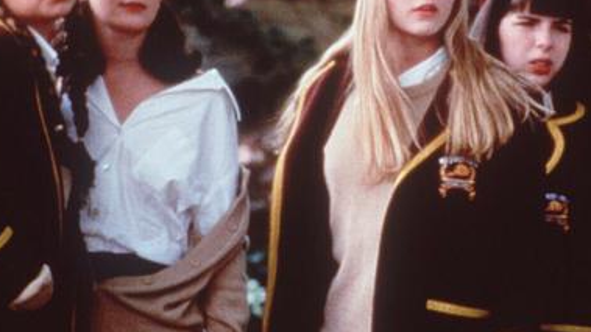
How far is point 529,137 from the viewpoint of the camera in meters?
6.09

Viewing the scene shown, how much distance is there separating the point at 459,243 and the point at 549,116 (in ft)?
1.66

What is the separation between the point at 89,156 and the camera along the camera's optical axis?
6.11 m

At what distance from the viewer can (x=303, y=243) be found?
6.25 m

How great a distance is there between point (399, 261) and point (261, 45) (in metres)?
11.6

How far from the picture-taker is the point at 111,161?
6.16m

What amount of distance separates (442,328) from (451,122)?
1.37 feet

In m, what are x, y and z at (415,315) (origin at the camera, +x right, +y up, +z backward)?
(0.24, -0.29, -6.01)

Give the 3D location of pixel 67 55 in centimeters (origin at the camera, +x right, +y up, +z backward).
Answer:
(-47, 23, -630)

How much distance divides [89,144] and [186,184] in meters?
0.21

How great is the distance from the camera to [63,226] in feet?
19.2

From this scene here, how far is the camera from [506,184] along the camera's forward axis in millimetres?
6023

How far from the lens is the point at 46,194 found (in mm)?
5774

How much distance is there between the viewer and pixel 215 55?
1752cm

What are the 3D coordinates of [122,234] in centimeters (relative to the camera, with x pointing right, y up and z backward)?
(-35, -14, -614)

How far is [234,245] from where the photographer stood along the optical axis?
20.6 feet

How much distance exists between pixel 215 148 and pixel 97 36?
34 centimetres

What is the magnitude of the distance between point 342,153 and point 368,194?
124 mm
